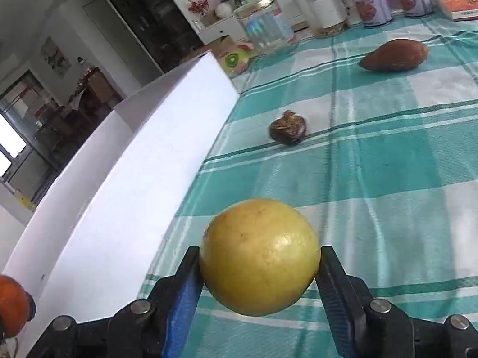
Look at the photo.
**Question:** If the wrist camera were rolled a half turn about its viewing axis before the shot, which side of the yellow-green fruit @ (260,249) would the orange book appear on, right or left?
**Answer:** Left.

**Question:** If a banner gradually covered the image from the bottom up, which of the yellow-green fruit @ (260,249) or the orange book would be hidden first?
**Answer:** The yellow-green fruit.

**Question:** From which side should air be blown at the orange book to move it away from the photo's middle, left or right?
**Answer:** Left.

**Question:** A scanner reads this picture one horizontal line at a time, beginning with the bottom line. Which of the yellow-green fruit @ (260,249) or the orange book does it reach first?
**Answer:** The yellow-green fruit.

